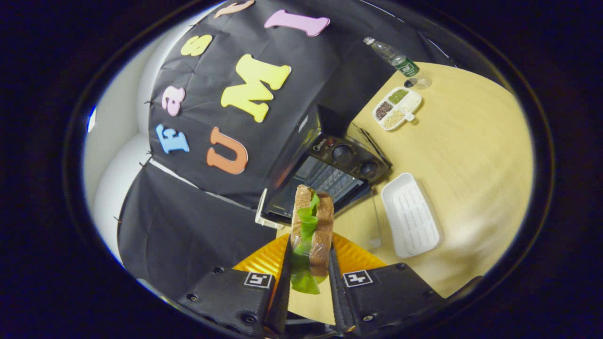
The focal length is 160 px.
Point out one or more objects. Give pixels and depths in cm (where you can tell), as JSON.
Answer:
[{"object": "oven", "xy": [330, 172]}, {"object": "empty white tray", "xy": [410, 214], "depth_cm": 20.1}, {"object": "table", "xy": [471, 156]}, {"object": "water bottle", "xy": [393, 57]}]

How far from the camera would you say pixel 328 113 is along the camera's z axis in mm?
344

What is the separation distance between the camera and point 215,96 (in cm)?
61.9

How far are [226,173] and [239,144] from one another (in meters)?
0.25

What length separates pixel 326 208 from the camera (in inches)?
4.70

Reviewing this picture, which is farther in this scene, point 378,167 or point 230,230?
point 230,230

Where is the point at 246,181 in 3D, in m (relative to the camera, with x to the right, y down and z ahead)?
(-0.368, 0.064, 0.920)

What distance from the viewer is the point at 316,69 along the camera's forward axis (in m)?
0.51

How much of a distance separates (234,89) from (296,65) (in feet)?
1.10

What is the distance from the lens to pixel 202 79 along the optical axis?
52.5 cm

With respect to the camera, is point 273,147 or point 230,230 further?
point 230,230

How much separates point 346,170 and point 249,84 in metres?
0.66

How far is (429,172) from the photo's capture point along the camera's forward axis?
0.20m

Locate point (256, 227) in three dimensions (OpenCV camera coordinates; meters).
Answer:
(-0.366, 0.475, 1.057)

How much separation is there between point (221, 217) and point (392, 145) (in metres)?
1.20

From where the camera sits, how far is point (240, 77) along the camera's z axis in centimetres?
55.6

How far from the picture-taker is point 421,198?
19.0 centimetres

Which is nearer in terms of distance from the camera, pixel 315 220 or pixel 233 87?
pixel 315 220
